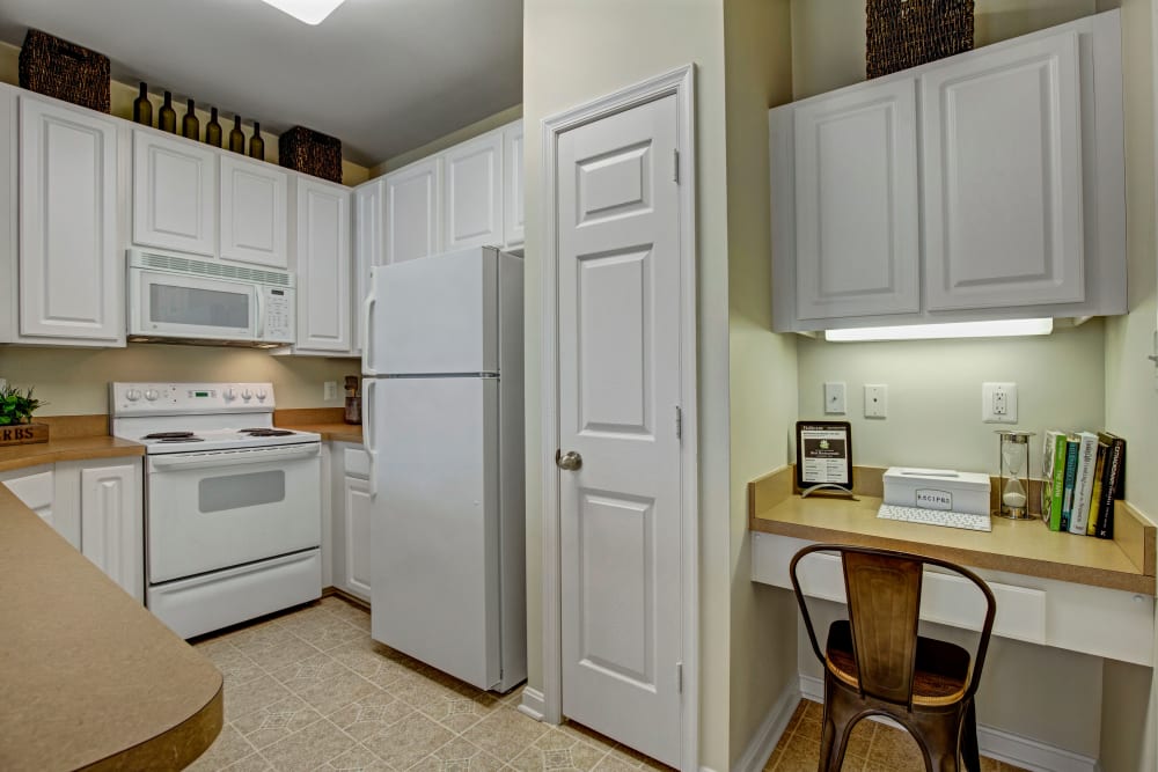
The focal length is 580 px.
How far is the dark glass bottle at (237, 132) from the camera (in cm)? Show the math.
Endpoints: (237, 114), (237, 153)
Actual size ≈ 21.0 cm
Size in the image = 153 − 114 = 39 px
Distance = focal length × actual size / size in the image = 580 × 21.0 / 39 = 312.3 cm
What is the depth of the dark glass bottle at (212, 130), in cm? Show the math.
Endpoints: (213, 107), (213, 146)
Actual size ≈ 21.0 cm
Size in the image = 146 − 107 = 39 px
Distance = focal length × actual size / size in the image = 580 × 21.0 / 39 = 312.3 cm
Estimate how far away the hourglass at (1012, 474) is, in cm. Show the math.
Endpoints: (1015, 431), (1015, 518)
Actual size ≈ 26.7 cm
Size in the image = 518 − 431 = 87 px
Distance = focal length × actual size / size in the image = 580 × 26.7 / 87 = 178.0 cm
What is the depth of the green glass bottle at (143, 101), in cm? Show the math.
Endpoints: (143, 82), (142, 125)
Actual size ≈ 21.1 cm
Size in the image = √((143 − 142)² + (125 − 82)²) = 43 px
Distance = focal length × actual size / size in the image = 580 × 21.1 / 43 = 284.6 cm
